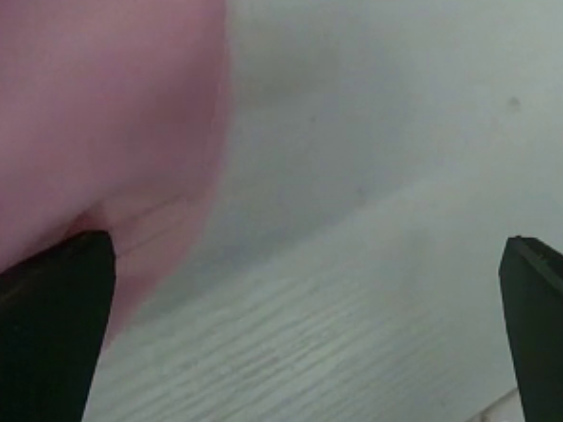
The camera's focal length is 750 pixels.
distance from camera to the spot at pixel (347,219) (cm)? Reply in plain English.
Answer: The camera is 18.5 centimetres from the spot at pixel (347,219).
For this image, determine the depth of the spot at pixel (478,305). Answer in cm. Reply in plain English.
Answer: The spot at pixel (478,305) sits about 21.7 centimetres away.
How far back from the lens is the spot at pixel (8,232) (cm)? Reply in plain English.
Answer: Around 14.0 centimetres.
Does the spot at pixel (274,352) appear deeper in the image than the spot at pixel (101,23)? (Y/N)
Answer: Y.
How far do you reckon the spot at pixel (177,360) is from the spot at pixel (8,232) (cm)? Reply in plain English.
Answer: Just about 5.1 centimetres.
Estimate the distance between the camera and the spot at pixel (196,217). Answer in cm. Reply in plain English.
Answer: Roughly 16.4 centimetres from the viewpoint.
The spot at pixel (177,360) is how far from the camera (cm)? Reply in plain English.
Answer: That's 17.2 centimetres.
